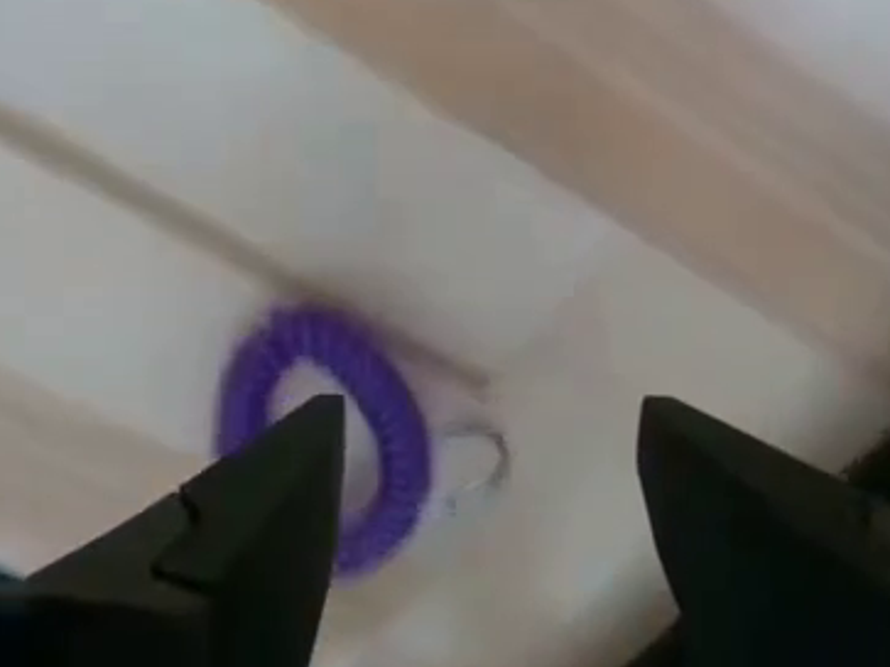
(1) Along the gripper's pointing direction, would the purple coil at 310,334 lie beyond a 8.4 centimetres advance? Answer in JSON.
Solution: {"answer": false}
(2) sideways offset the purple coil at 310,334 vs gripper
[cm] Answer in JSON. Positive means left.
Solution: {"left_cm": 3.0}
